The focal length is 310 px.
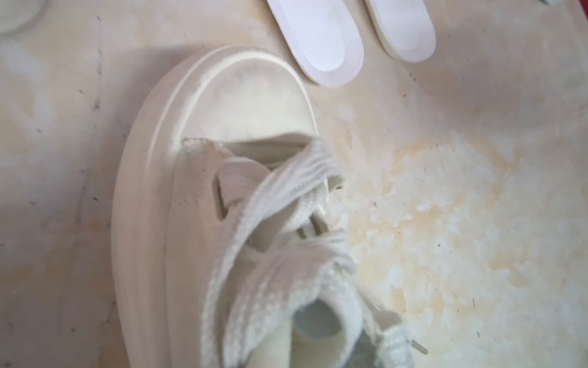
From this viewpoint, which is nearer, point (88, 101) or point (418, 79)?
point (88, 101)

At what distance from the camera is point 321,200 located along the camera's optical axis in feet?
0.37

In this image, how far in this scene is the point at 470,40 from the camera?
353 mm

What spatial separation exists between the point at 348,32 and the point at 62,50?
197 mm

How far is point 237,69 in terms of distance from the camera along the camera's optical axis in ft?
0.44

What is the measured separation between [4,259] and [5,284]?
0.01 meters

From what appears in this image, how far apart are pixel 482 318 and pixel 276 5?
27.5cm

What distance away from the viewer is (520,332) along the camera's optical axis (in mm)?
289

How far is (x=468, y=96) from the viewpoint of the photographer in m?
0.33

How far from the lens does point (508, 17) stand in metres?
0.40

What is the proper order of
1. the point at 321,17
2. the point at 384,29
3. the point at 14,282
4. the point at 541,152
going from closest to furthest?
the point at 14,282
the point at 321,17
the point at 384,29
the point at 541,152

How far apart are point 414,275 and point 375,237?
0.137ft

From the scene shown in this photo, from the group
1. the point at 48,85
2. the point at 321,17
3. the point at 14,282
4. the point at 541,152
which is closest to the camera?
the point at 14,282

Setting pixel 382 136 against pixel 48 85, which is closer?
pixel 48 85

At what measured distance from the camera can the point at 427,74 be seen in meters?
0.31

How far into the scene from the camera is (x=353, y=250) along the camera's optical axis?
0.23 m

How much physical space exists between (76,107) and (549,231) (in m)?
0.41

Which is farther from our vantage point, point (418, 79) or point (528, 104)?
point (528, 104)

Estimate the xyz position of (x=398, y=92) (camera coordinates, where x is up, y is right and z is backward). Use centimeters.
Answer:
(7.1, 8.5, -28.6)

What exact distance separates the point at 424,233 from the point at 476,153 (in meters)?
0.10

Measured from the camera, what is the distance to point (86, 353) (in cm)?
13.5

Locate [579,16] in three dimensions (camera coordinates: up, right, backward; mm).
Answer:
(202, 363, -482)

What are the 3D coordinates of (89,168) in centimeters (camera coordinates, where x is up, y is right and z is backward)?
(0.8, -11.1, -15.3)
